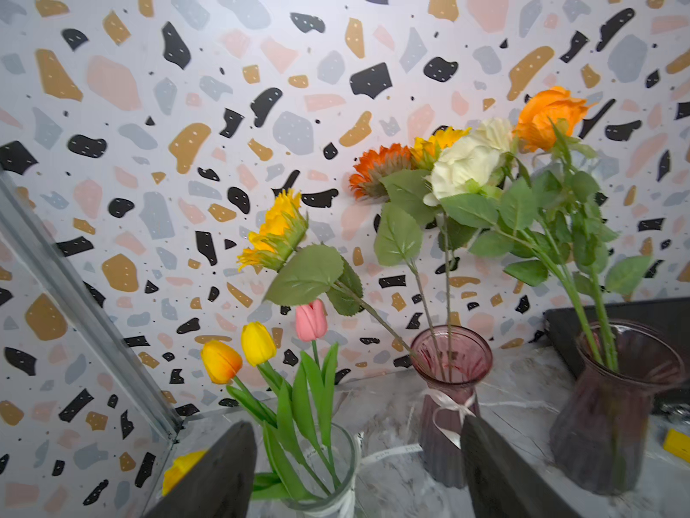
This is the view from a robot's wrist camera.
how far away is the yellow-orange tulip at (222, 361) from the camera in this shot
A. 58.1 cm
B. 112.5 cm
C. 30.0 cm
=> C. 30.0 cm
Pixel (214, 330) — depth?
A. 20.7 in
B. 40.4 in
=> A. 20.7 in
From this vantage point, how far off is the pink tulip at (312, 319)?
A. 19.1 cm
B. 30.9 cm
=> B. 30.9 cm
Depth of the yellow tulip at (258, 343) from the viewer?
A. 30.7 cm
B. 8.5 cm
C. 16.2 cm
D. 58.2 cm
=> A. 30.7 cm
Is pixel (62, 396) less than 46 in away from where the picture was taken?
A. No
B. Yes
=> B. Yes
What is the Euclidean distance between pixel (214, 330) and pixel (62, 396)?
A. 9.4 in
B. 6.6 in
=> A. 9.4 in
